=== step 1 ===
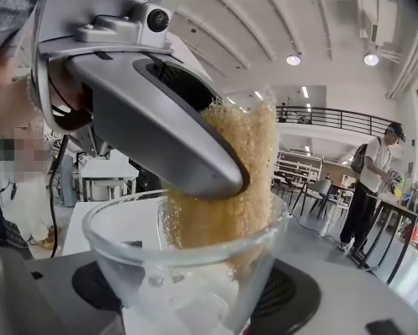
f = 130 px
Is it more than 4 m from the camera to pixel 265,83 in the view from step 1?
yes
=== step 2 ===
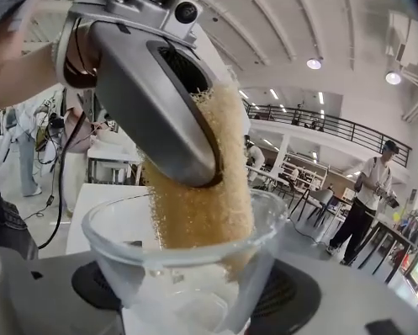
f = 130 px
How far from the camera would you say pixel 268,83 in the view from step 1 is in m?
5.56
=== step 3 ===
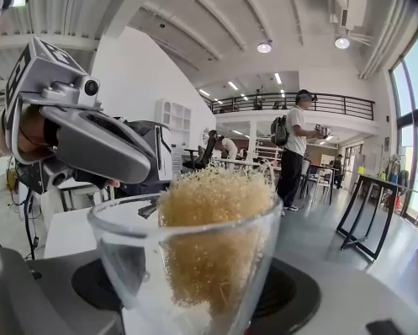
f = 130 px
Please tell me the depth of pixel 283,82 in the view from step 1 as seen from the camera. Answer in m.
5.11
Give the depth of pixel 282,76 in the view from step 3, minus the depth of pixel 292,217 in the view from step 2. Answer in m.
3.10
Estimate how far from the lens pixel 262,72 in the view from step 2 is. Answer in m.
5.72
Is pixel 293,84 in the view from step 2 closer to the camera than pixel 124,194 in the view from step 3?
no
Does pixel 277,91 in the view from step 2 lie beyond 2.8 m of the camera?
yes
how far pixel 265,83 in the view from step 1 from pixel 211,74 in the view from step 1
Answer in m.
3.11
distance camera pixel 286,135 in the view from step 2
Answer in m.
5.16
